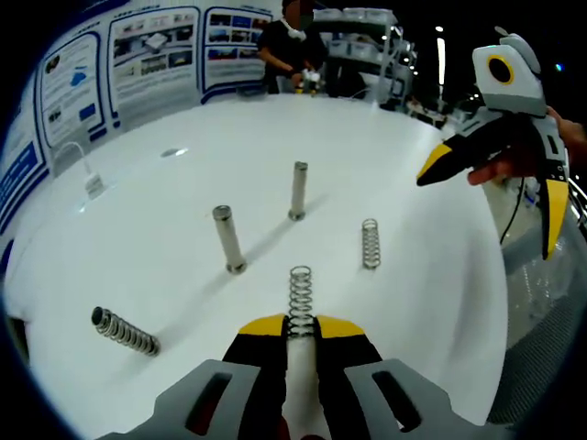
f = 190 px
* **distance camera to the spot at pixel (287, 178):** 25cm
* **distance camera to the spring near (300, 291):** 14cm
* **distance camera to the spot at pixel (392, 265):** 16cm
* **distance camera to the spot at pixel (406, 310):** 13cm
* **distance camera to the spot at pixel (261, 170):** 26cm
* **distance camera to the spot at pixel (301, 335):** 11cm
